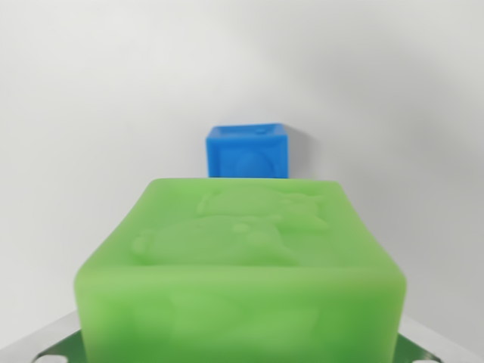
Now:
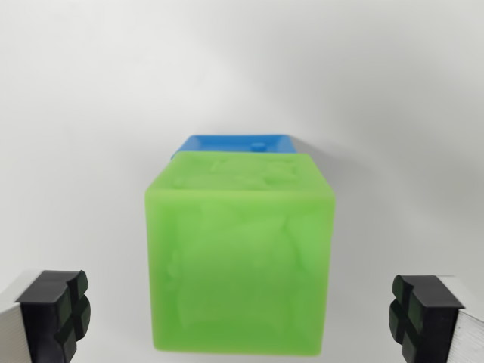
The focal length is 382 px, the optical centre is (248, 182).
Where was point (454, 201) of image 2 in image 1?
[400, 165]
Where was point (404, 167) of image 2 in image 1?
[363, 142]
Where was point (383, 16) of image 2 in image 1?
[340, 40]
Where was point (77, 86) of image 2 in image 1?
[136, 96]
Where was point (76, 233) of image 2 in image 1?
[135, 199]
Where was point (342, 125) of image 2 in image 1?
[317, 114]
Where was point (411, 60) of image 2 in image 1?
[362, 68]
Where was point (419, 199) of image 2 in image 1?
[375, 164]
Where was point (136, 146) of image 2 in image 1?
[176, 135]
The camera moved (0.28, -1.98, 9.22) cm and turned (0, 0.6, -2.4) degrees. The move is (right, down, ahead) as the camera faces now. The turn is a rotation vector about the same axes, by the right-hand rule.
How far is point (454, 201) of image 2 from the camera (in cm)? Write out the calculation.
Match in image 1: (400, 165)
Lens distortion: small
Without the rotation = (400, 165) rotated by (0, -0.6, 2.4) degrees = (396, 171)
Disparity in x = 396 - 454 = -58 px
Pixels from centre = 396 - 248 = 148 px
Depth = (focal length · move right - pixels from centre · move ahead) / disparity = (382 · 0.28 - 148 · 9.22) / (-58) = (106.96 - 1364.56) / (-58) = -1257.6 / (-58) = 21.7 cm
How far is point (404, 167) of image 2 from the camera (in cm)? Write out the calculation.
Match in image 1: (363, 142)
Lens distortion: small
Without the rotation = (363, 142) rotated by (0, -0.6, 2.4) degrees = (360, 147)
Disparity in x = 360 - 404 = -44 px
Pixels from centre = 360 - 248 = 112 px
Depth = (focal length · move right - pixels from centre · move ahead) / disparity = (382 · 0.28 - 112 · 9.22) / (-44) = (106.96 - 1032.64) / (-44) = -925.68 / (-44) = 21.0 cm
